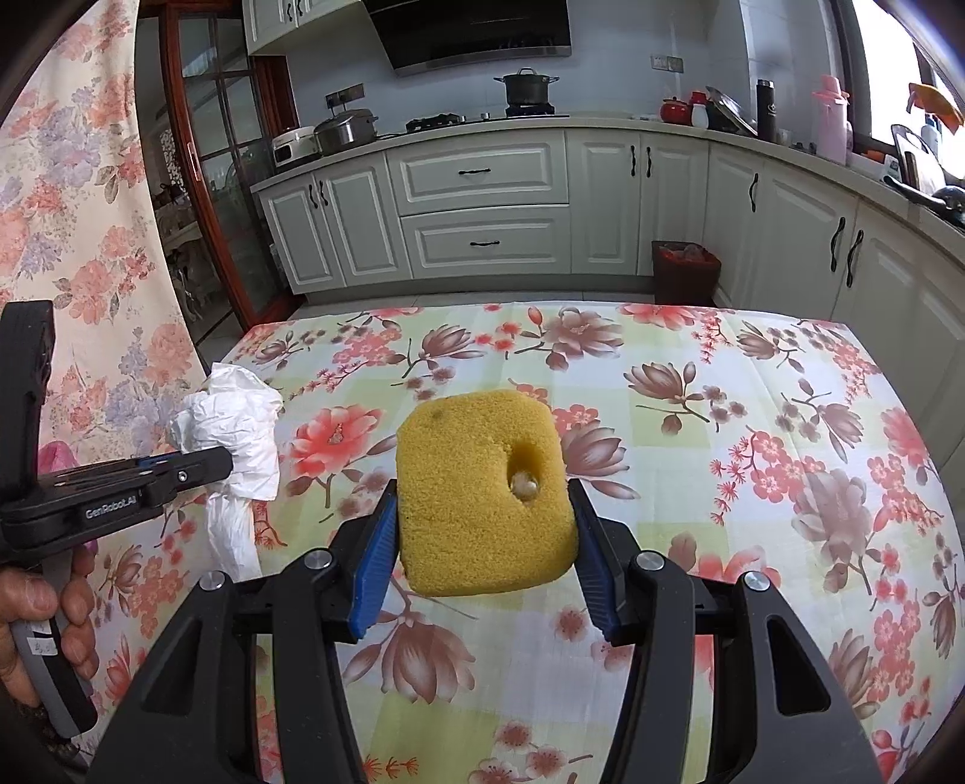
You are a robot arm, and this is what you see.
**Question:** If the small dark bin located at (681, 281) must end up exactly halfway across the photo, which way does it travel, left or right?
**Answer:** left

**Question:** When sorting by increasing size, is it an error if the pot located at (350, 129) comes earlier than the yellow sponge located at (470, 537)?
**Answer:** yes

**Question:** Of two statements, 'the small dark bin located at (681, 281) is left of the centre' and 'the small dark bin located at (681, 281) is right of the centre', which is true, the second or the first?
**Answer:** the second

